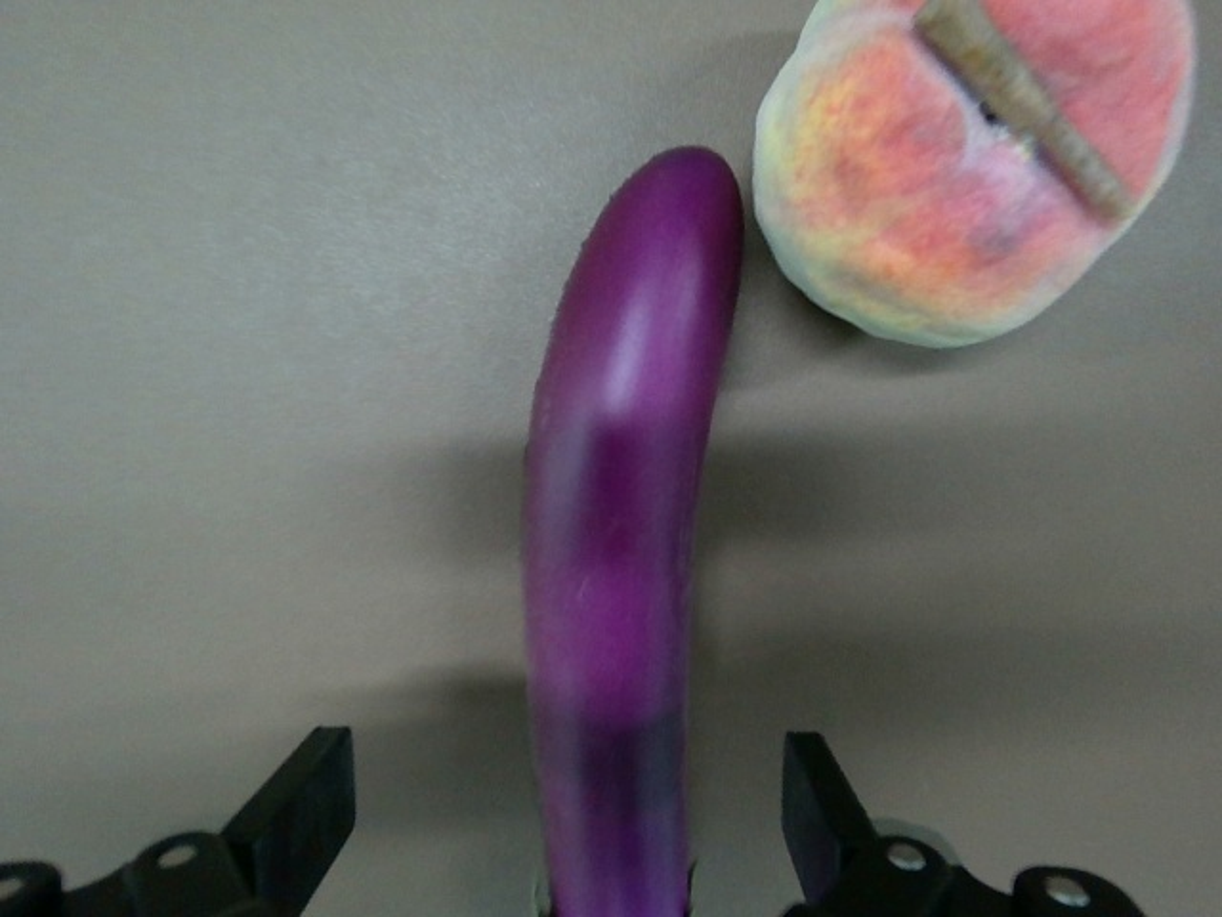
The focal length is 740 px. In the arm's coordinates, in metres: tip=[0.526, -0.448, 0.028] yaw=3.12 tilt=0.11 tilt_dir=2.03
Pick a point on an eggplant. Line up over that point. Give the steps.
Eggplant: at (625, 392)
Where the gripper would land: (570, 736)
Gap right in the picture ≈ 0.013 m
Gap up in the picture ≈ 0.077 m
Picture right, in the arm's axes = (cos(yaw), sin(yaw)) = (cos(3.12), sin(3.12)) = (-1.000, 0.022)
Picture up, in the arm's axes = (-sin(yaw), cos(yaw)) = (-0.022, -1.000)
Move = gap right × picture right + gap up × picture up = 0.013 × (-1.000, 0.022) + 0.077 × (-0.022, -1.000) = (-0.015, -0.077) m
Goal = tip + move = (0.526, -0.448) + (-0.015, -0.077) = (0.511, -0.525) m
Distance to move = √((-0.015)² + (-0.077)²) = 0.078 m
Lined up before the move (within 0.02 m)? 0.078 ≥ 0.02, so no
